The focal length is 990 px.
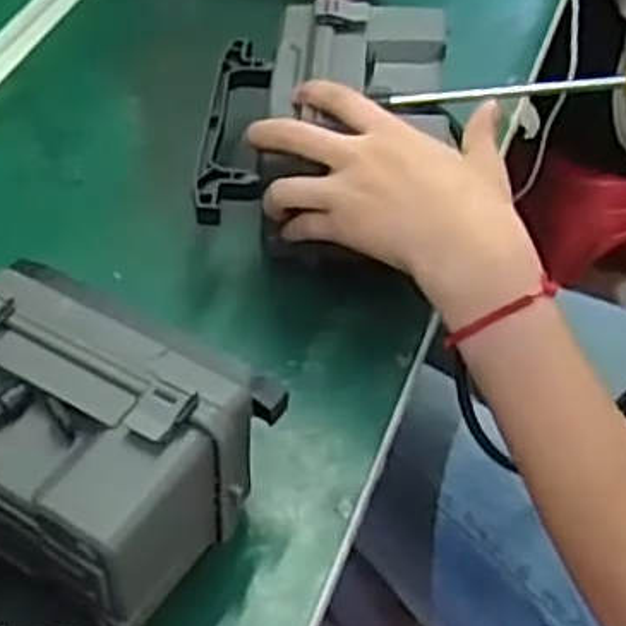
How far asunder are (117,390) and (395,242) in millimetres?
164

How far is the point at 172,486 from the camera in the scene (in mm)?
432

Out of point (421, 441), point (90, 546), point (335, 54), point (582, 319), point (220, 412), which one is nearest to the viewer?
point (90, 546)

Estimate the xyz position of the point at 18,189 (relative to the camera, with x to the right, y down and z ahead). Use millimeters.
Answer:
(-211, -89, 690)

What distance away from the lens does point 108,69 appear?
781mm

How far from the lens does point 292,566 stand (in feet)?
1.66

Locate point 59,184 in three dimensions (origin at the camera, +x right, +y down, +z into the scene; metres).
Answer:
(-0.182, -0.092, 0.693)

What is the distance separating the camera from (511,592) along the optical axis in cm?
65.1

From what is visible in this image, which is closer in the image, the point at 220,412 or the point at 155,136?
the point at 220,412

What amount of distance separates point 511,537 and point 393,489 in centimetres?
9.1

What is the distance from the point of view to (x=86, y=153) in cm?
71.3

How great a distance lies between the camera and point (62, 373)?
46.5cm

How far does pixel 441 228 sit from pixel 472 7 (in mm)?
484

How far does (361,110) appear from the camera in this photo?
1.810ft

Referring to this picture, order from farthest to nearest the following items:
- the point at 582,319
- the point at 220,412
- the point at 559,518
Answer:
the point at 582,319 > the point at 559,518 > the point at 220,412

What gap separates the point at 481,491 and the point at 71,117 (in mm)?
404

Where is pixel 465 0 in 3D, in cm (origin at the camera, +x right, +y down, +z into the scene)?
(13.7, -28.4, 92.4)

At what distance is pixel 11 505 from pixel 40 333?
3.61 inches

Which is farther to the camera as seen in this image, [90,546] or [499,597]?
[499,597]

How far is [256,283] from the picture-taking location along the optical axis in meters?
0.64

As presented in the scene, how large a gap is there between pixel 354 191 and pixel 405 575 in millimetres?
316

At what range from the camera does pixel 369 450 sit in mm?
555
